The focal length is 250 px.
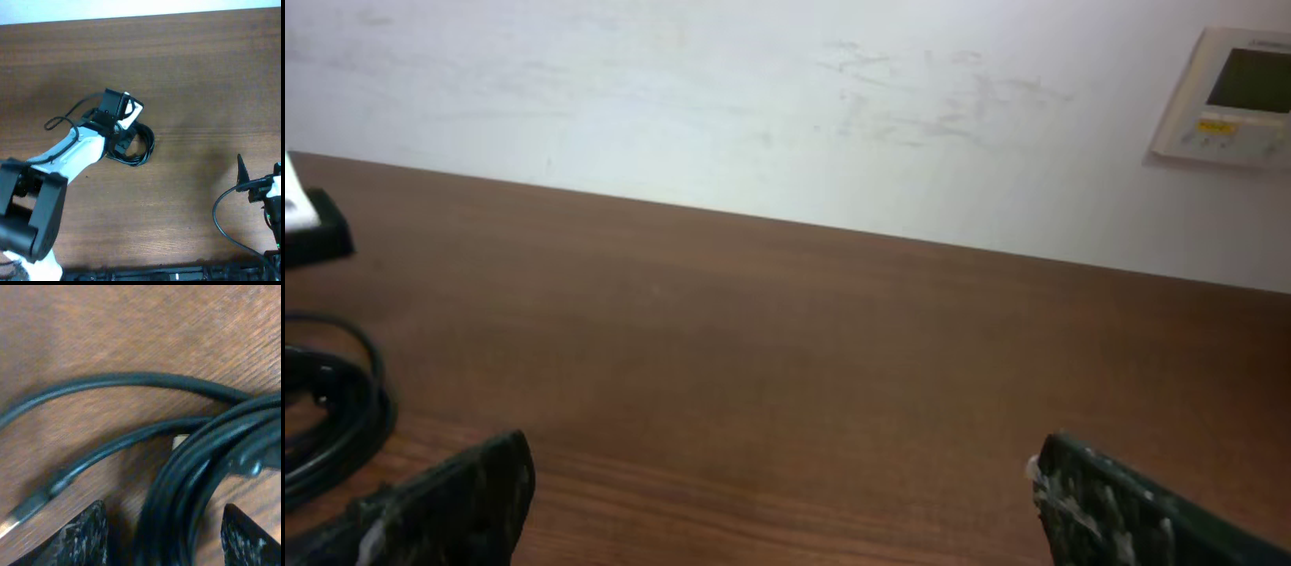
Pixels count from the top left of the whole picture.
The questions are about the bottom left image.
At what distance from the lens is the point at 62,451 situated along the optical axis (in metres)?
0.124

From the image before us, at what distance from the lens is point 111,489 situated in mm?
117

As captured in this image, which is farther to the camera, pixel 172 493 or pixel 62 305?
pixel 62 305

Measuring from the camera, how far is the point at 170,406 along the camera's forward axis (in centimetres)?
11.0

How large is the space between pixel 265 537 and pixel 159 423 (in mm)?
58

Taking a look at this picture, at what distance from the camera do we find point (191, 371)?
107mm

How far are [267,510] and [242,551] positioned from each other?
37mm

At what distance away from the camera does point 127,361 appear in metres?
0.115

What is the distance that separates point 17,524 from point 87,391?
0.073 meters

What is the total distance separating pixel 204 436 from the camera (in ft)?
0.296

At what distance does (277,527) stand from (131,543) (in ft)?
0.208

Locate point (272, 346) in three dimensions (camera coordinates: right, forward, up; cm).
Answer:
(5.4, 9.8, 3.3)

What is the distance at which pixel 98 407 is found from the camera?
0.119m

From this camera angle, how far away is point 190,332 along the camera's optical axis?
0.107m

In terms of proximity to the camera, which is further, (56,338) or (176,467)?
(56,338)

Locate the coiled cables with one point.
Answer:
[271,433]

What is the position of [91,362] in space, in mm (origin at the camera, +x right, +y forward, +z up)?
(-22, 120, 29)
